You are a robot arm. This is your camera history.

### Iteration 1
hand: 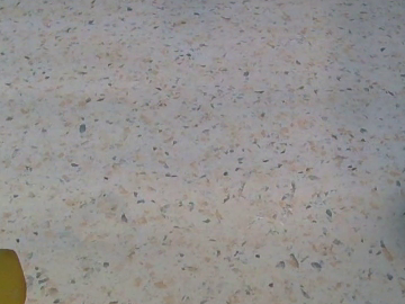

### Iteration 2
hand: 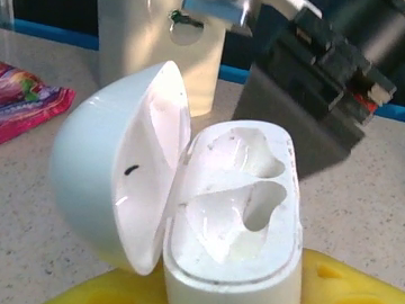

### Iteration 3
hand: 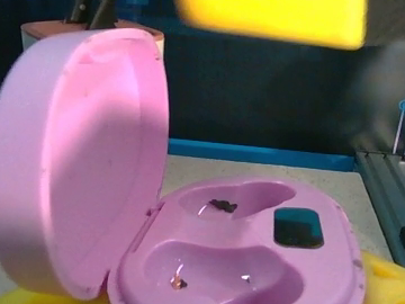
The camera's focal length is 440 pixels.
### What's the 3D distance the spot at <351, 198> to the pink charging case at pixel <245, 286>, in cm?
~54.2 centimeters

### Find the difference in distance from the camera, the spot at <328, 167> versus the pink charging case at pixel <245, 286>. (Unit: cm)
~61.6 centimeters

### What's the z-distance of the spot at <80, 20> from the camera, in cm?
~51.9 centimeters

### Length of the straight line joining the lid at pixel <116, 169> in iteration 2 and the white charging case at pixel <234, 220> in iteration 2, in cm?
~2.1 centimeters

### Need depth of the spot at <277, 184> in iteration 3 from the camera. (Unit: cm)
~9.0 centimeters

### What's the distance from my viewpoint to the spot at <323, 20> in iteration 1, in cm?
~28.5 centimeters

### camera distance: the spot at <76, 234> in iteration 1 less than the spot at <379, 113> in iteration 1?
yes

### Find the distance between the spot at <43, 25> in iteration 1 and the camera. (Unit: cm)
~27.9 centimeters

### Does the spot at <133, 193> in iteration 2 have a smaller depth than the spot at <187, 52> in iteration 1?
yes

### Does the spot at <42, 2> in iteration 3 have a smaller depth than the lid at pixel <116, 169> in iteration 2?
no

